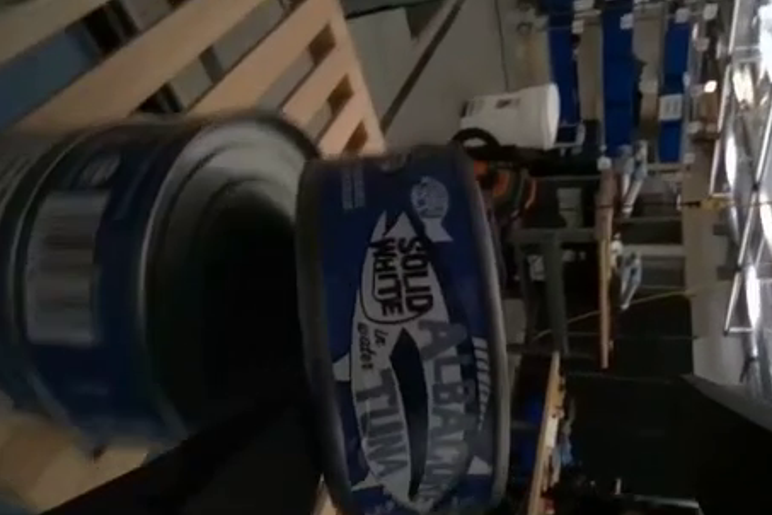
Q: For the next grasp on the blue-labelled tin at <404, 331>, shift left or shift right?
A: left
Q: Tell me the distance from the viewpoint to the blue-labelled tin at <404, 331>.
A: That's 9.4 centimeters.
Q: To aim at the blue-labelled tin at <404, 331>, must I shift up or down in what my camera sees?
A: Up, toward the blue-labelled tin at <404, 331>.
